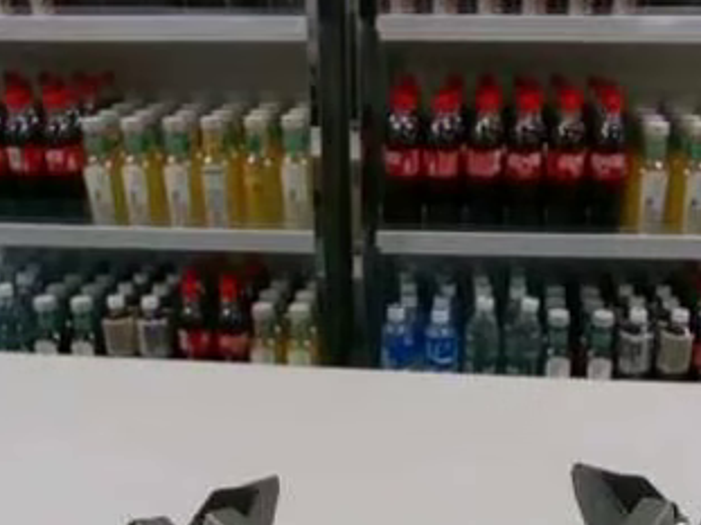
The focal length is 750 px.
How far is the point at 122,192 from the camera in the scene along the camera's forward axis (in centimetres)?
142.0

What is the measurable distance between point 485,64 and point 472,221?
38.1 cm

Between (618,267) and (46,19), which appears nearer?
(46,19)

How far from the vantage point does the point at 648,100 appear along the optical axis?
1.526 m

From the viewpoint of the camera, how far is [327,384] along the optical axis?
62.1 cm

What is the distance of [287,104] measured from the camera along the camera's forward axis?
147.3 centimetres

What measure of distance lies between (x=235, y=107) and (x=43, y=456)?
39.55 inches

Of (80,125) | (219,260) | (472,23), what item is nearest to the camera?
(472,23)

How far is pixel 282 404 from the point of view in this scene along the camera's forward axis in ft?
1.946

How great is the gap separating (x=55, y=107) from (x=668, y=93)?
3.895 ft

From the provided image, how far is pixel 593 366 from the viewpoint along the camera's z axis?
4.346ft

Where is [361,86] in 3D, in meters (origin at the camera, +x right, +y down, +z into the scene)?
(0.021, -0.278, 1.225)

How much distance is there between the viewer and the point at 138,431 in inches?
22.00

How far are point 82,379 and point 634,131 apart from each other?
1033 millimetres

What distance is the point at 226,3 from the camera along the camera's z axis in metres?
1.347

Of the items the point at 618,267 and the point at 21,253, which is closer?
the point at 618,267

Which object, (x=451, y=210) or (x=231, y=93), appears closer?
(x=451, y=210)

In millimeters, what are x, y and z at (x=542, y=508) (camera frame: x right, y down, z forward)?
(121, 156, 455)

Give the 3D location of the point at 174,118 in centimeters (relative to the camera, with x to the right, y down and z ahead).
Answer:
(-31.0, -25.3, 138.9)

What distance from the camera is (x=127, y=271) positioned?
65.19 inches

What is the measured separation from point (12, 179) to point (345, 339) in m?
0.686

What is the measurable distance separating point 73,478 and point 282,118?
0.980 meters

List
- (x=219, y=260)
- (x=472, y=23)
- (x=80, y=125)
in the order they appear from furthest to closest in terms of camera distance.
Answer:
(x=219, y=260), (x=80, y=125), (x=472, y=23)
